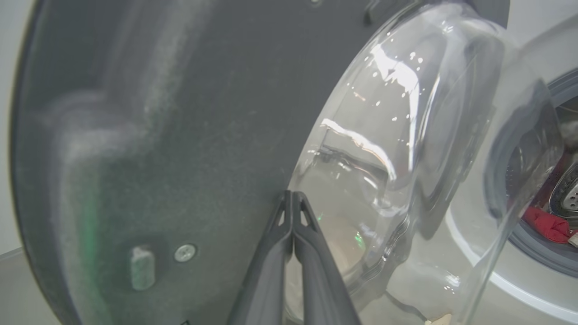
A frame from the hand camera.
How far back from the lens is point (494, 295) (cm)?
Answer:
35.4 centimetres.
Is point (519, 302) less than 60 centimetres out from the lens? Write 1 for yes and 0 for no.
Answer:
1
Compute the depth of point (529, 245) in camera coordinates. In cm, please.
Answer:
32.1 centimetres.
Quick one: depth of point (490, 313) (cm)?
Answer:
35.9 centimetres.
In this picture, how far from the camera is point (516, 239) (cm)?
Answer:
33.2 centimetres.
